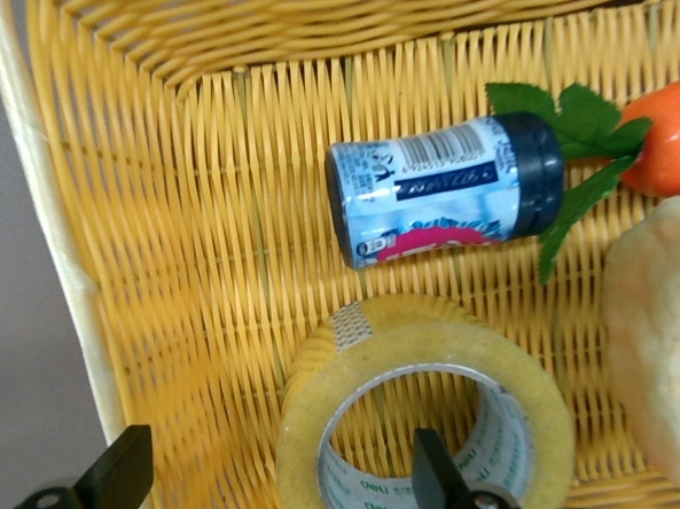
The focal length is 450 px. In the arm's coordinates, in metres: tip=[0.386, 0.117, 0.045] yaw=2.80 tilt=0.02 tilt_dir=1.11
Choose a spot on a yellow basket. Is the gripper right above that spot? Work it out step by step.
Yellow basket: at (165, 264)
Spot straight below the gripper: (286, 438)
Error right in the picture: about -0.051 m
Error up in the picture: about 0.063 m
Picture right, in the arm's axes = (cos(yaw), sin(yaw)) = (cos(2.80), sin(2.80)) = (-0.942, 0.335)
Picture up, in the arm's axes = (-sin(yaw), cos(yaw)) = (-0.335, -0.942)
Move = error right * picture right + error up * picture up = -0.051 * (-0.942, 0.335) + 0.063 * (-0.335, -0.942) = (0.027, -0.076) m
New position = tip + move = (0.386, 0.117) + (0.027, -0.076) = (0.413, 0.041) m
Distance to move = sqrt(0.027^2 + (-0.076)^2) = 0.081 m
Lined up (within 0.02 m)? 0.081 >= 0.02, so no
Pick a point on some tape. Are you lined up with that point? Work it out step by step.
Tape: at (428, 396)
Spot straight below the gripper: (286, 438)
Error right in the picture: about 0.064 m
Error up in the picture: about -0.005 m (as if seen from straight overhead; perspective puts the point's pixel above the landing spot)
Picture right, in the arm's axes = (cos(yaw), sin(yaw)) = (cos(2.80), sin(2.80)) = (-0.942, 0.335)
Picture up, in the arm's axes = (-sin(yaw), cos(yaw)) = (-0.335, -0.942)
Move = error right * picture right + error up * picture up = 0.064 * (-0.942, 0.335) + (-0.005) * (-0.335, -0.942) = (-0.059, 0.026) m
New position = tip + move = (0.386, 0.117) + (-0.059, 0.026) = (0.327, 0.143) m
Distance to move = sqrt((-0.059)^2 + 0.026^2) = 0.064 m
Lined up (within 0.02 m)? 0.064 >= 0.02, so no
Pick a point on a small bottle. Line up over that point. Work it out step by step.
Small bottle: at (439, 189)
Spot straight below the gripper: (286, 438)
Error right in the picture: about 0.053 m
Error up in the picture: about 0.090 m
Picture right, in the arm's axes = (cos(yaw), sin(yaw)) = (cos(2.80), sin(2.80)) = (-0.942, 0.335)
Picture up, in the arm's axes = (-sin(yaw), cos(yaw)) = (-0.335, -0.942)
Move = error right * picture right + error up * picture up = 0.053 * (-0.942, 0.335) + 0.090 * (-0.335, -0.942) = (-0.080, -0.067) m
New position = tip + move = (0.386, 0.117) + (-0.080, -0.067) = (0.306, 0.050) m
Distance to move = sqrt((-0.080)^2 + (-0.067)^2) = 0.104 m
Lined up already (within 0.02 m)? 0.104 >= 0.02, so no
